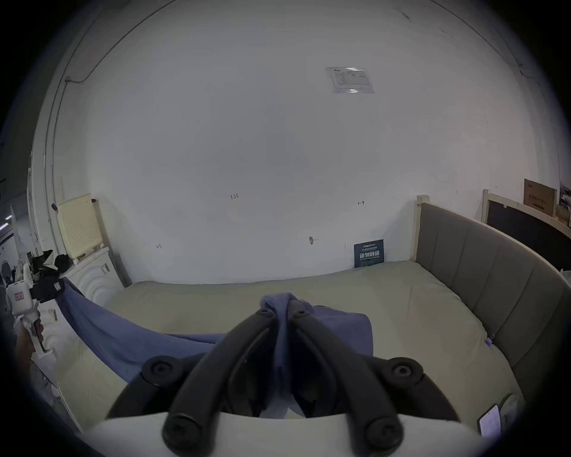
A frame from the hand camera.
Seen from the camera, point column 166, row 231 lies at a depth of 35 inches.
The image puts point column 218, row 268 at a depth of 36 inches.
By my estimate, point column 211, row 127 is 27 inches from the camera.
Point column 312, row 171 sits deeper in the scene than point column 221, row 325, by 6 inches.
The range from the camera to point column 152, row 288 is 36 inches.
The distance between the camera and point column 399, row 191 comes out to 29 inches.
Point column 221, row 325 and point column 166, row 231 sit about 27 inches from each other.
